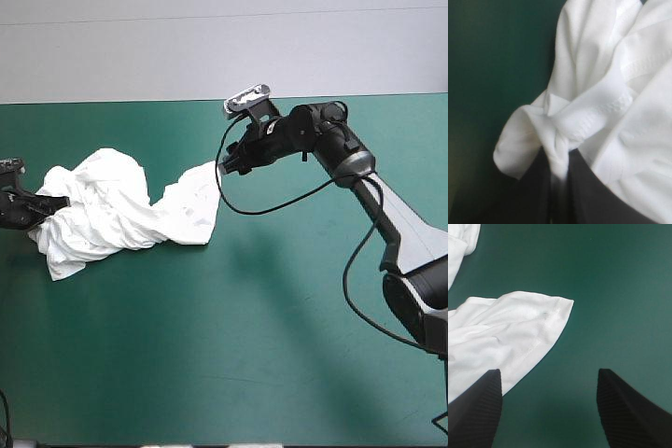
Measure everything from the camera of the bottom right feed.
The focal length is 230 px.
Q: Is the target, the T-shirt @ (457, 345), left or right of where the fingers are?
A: Going by the photo, left.
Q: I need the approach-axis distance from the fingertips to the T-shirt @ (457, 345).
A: 13.3 cm forward.
